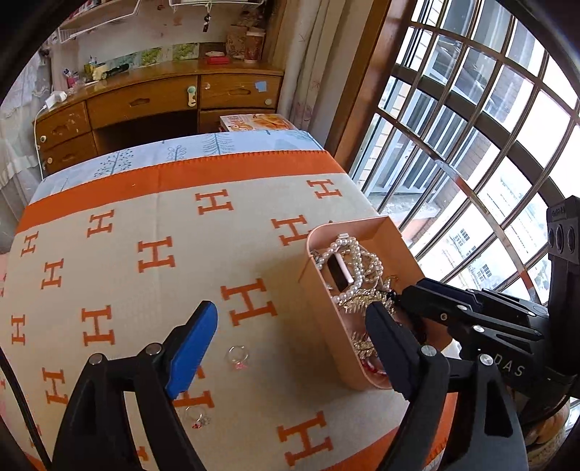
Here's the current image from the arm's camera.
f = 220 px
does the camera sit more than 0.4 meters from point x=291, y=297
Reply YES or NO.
NO.
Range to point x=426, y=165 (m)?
Roughly 1.224 meters.
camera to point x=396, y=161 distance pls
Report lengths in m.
Roughly 1.116 meters.
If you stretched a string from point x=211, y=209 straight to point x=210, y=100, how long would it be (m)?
Roughly 0.721 meters.
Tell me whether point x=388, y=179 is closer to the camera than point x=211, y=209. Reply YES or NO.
NO.
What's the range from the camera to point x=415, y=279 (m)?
Roughly 0.233 meters.
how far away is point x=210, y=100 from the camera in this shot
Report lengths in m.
Roughly 0.712 meters.
